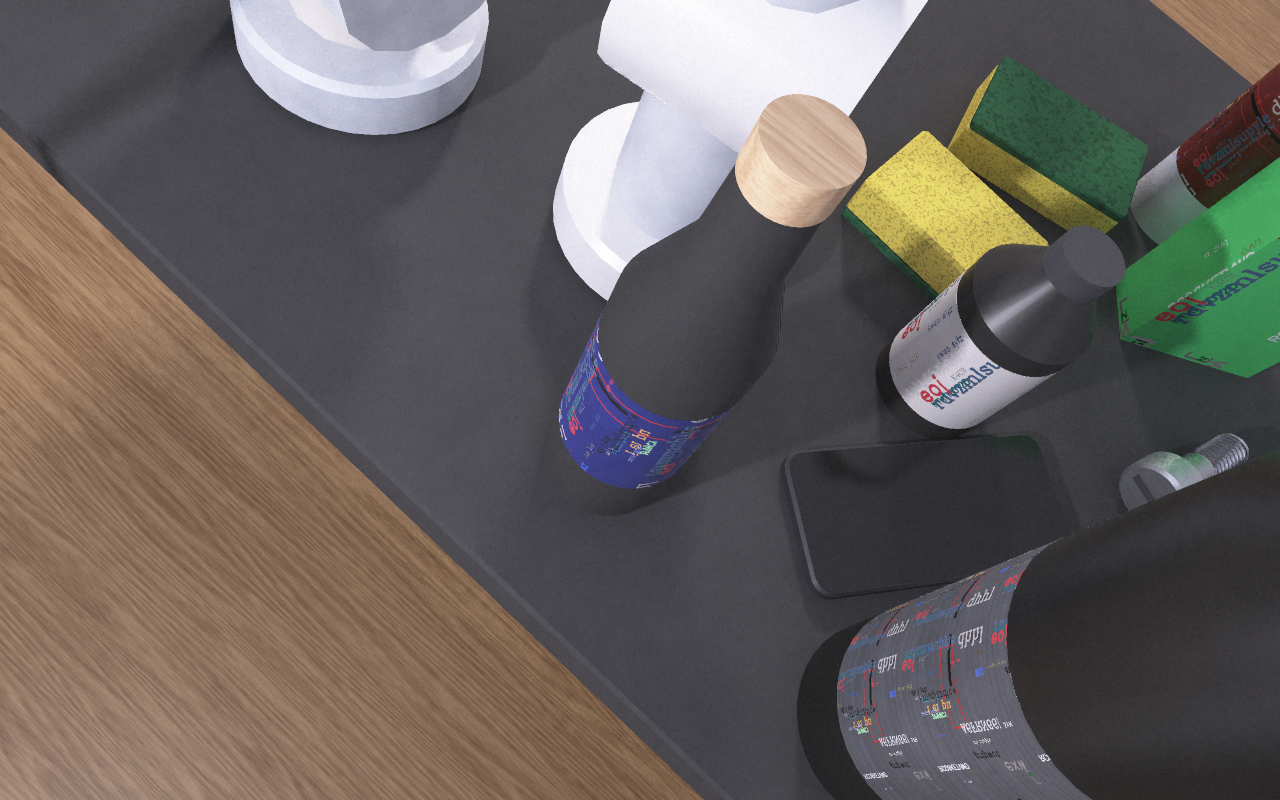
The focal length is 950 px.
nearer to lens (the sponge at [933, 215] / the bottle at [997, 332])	The bottle.
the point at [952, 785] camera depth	33 centimeters.
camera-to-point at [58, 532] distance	93 centimeters.
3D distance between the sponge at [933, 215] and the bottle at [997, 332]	12 centimeters.
